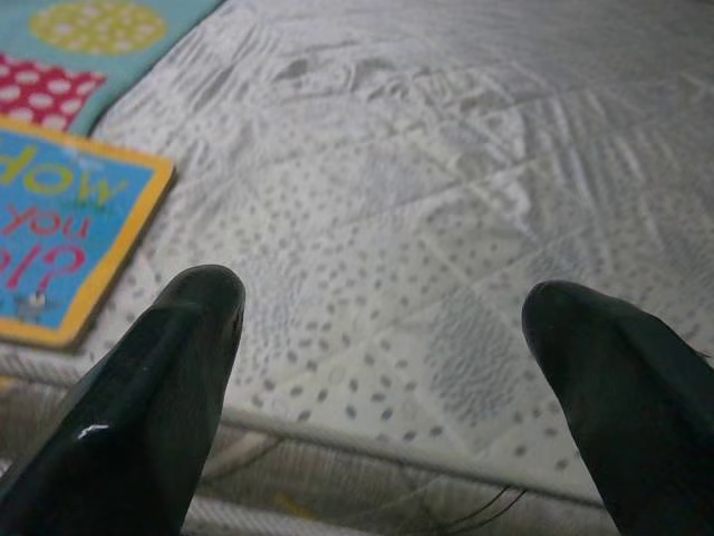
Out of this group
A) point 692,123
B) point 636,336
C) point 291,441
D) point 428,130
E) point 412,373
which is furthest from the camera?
point 692,123

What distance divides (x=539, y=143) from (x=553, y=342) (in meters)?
0.513

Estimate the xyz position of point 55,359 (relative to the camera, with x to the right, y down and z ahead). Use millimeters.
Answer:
(-184, 56, 276)

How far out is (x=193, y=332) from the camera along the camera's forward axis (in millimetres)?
73

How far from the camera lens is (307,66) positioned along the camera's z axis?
562 mm

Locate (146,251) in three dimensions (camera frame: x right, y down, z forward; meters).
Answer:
(-0.159, -0.011, 0.341)

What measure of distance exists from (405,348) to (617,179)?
0.372 m

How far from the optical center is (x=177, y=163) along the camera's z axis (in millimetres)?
408

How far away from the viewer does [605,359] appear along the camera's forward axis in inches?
2.99

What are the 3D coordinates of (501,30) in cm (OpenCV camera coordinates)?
(24.3, -40.4, 77.8)

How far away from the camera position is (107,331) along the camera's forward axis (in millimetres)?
295

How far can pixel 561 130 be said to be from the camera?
0.579m

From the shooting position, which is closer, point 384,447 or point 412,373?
point 384,447

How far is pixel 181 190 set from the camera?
0.387 metres

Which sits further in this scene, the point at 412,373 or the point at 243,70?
the point at 243,70

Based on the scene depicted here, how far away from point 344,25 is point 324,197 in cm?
38.4

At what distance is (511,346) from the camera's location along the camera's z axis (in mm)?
341

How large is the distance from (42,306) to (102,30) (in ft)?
1.239

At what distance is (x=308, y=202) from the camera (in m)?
0.404

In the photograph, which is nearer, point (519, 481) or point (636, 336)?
point (636, 336)

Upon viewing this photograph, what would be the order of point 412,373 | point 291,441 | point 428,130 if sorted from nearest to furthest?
point 291,441, point 412,373, point 428,130

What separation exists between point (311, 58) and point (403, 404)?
0.460 metres

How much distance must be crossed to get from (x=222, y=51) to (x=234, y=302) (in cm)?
54.0
